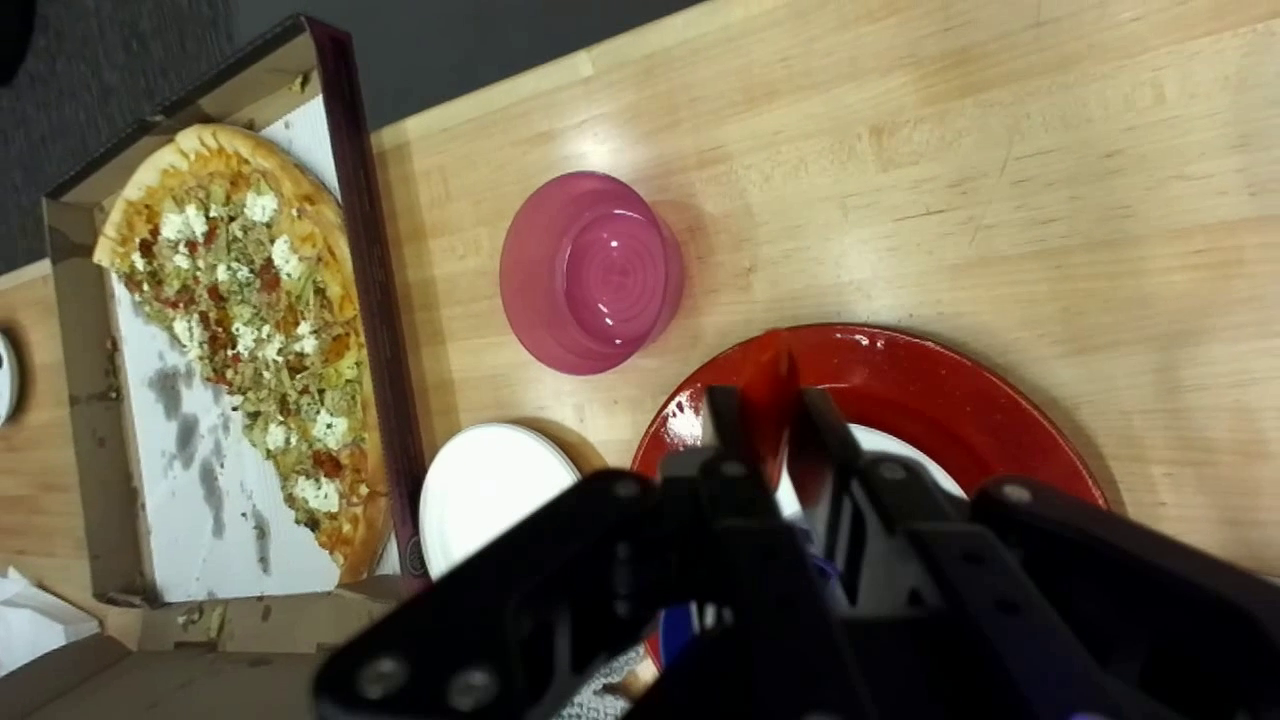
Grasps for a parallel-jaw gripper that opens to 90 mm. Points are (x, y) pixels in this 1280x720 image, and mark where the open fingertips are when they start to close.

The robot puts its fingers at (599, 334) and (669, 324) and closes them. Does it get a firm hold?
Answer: No

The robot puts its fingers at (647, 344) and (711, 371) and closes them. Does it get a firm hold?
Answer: No

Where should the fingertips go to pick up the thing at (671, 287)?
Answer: [[661, 280], [705, 279]]

